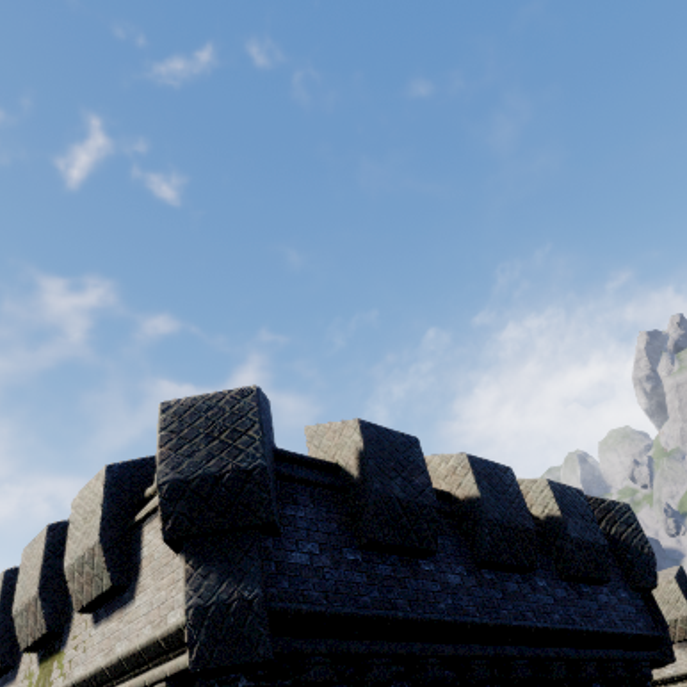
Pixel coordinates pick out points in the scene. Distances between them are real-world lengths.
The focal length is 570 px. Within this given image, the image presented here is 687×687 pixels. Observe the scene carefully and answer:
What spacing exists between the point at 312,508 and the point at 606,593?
7322 mm

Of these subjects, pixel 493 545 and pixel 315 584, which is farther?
pixel 493 545

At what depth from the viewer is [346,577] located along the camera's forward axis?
7.27 metres

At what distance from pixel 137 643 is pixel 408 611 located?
353 cm

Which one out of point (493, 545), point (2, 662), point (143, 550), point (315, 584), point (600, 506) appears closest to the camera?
point (315, 584)

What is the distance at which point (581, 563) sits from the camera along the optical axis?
10.8m

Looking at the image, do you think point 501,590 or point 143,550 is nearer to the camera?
point 143,550

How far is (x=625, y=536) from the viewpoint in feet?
42.8

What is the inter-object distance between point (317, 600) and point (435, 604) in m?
2.18

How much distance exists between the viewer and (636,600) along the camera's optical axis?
12.2m

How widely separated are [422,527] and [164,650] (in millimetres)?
3834

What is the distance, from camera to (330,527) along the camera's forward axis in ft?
24.9

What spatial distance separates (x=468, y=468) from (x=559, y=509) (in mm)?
2541

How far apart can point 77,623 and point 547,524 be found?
28.1 ft

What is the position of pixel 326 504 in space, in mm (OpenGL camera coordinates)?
(-269, -2312, -7782)

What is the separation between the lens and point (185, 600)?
240 inches

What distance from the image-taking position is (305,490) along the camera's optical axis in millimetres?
7663

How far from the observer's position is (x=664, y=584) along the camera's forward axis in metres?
20.4

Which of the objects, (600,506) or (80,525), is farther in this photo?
(600,506)

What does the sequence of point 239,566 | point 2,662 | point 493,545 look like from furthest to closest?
point 2,662 > point 493,545 > point 239,566

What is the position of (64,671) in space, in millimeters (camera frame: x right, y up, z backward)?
(-4346, -5212, -8296)

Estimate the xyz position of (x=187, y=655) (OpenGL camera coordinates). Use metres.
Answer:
(-1.69, -3.43, -5.88)

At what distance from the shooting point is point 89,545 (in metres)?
7.78
